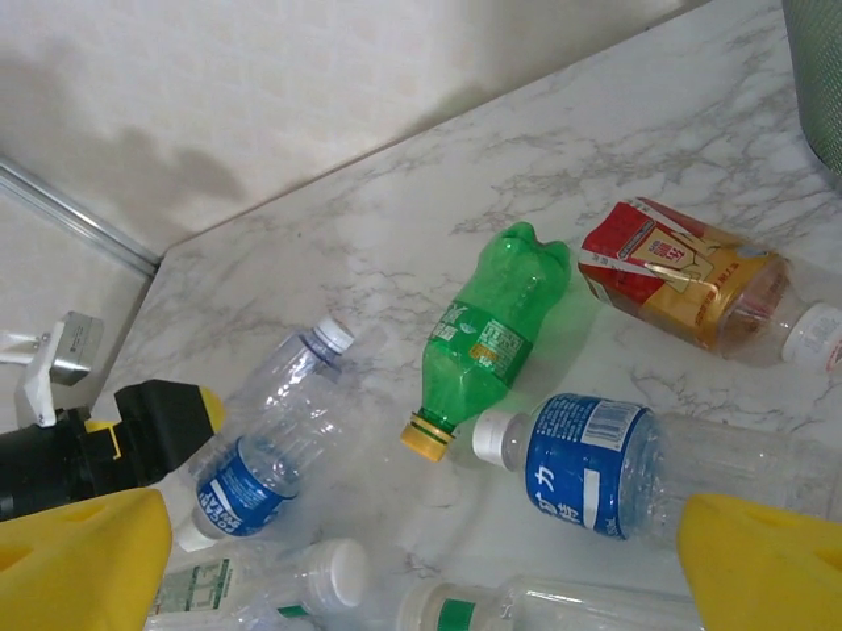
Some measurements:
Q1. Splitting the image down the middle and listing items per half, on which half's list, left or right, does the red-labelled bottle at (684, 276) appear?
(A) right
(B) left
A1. (A)

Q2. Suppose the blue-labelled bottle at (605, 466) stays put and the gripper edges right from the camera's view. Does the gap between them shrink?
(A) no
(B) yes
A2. (B)

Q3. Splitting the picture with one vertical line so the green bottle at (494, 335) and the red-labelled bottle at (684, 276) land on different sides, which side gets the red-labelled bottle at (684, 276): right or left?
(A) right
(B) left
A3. (A)

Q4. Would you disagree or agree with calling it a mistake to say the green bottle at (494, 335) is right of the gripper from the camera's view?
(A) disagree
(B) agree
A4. (A)

